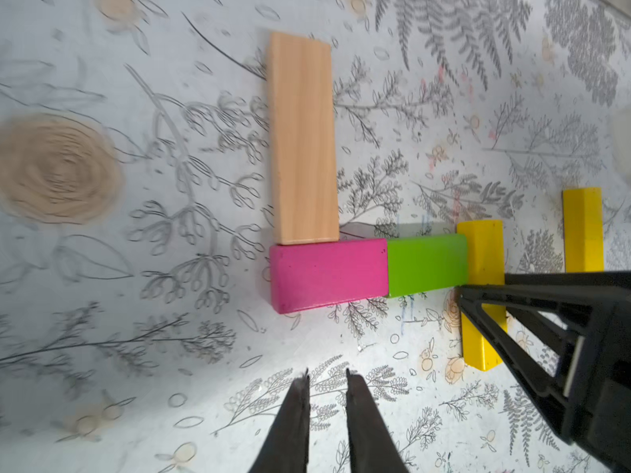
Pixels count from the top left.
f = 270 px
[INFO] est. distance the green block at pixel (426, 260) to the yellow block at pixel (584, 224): 17.1 cm.
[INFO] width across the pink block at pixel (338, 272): 2.8 cm.
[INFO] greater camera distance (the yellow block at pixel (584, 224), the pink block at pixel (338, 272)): The yellow block.
